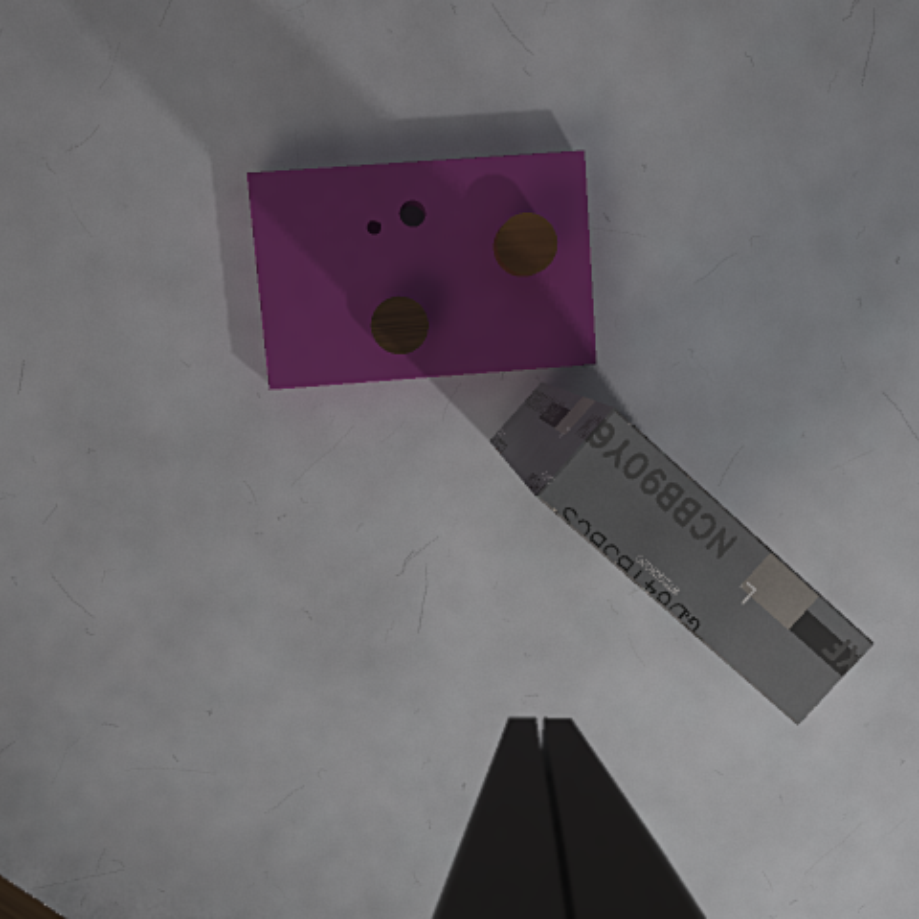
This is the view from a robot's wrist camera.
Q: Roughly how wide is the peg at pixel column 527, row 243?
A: 0.024 m
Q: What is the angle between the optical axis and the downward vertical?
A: 9°
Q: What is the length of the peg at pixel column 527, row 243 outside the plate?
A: 0.015 m
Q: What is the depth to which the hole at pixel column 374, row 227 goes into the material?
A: 0.006 m
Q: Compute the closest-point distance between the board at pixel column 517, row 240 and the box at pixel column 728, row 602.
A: 0.006 m
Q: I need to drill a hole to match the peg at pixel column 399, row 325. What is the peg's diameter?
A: 0.023 m
